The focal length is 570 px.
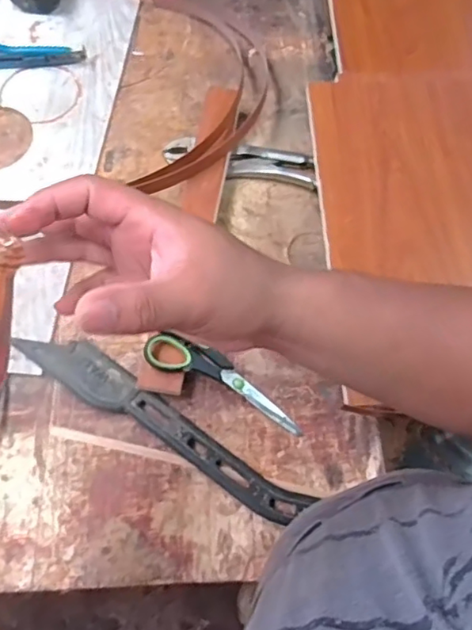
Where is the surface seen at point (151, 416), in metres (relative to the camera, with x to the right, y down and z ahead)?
(-0.090, 0.107, 0.622)

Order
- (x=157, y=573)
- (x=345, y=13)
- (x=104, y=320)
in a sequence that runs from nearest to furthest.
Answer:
(x=104, y=320) → (x=157, y=573) → (x=345, y=13)

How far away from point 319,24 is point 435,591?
0.850 m

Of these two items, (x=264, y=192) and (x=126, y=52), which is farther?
(x=126, y=52)

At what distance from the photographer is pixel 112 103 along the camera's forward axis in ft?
2.629

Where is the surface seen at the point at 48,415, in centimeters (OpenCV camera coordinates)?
(-20.2, 10.7, 63.4)

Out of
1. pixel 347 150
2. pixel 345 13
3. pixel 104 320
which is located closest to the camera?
pixel 104 320

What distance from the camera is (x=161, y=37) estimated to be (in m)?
0.859

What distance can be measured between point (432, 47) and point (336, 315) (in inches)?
25.72

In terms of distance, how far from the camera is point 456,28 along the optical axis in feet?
2.759

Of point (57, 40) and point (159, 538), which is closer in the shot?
point (159, 538)

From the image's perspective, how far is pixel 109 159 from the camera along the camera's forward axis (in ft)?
2.519

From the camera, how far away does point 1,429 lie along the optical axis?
24.61 inches

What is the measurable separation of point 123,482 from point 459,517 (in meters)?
0.380

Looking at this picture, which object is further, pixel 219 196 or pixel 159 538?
pixel 219 196

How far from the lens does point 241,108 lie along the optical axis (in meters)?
0.810

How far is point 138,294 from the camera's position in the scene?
0.840 feet

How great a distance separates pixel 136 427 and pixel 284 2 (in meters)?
0.703

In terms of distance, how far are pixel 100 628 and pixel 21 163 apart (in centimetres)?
105.1

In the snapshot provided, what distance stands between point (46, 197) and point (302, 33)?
73.1 cm

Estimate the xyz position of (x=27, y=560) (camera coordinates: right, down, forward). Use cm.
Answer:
(-20.3, 23.8, 57.9)

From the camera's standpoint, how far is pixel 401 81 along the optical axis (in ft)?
2.438

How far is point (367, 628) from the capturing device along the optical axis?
0.291 meters
